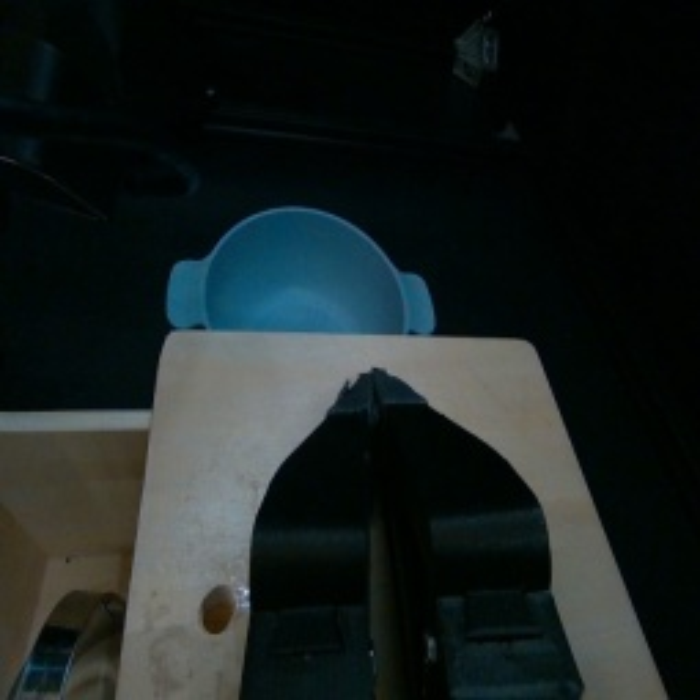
> How far away from the viewer does point x=369, y=396 sit? Give it in mm.
About 122mm from the camera.
> Give me the range from the camera to point x=336, y=643. Give it in mm.
That's 69mm.
> Where along the depth axis is point x=536, y=630, counting from the camera? Give it in mm.
About 69mm.
> Camera-to-point x=500, y=544 range? Give it in mm.
Its depth is about 72mm.
> I want to know how far point x=267, y=577 is from the camera. Give it in mm.
About 72mm.
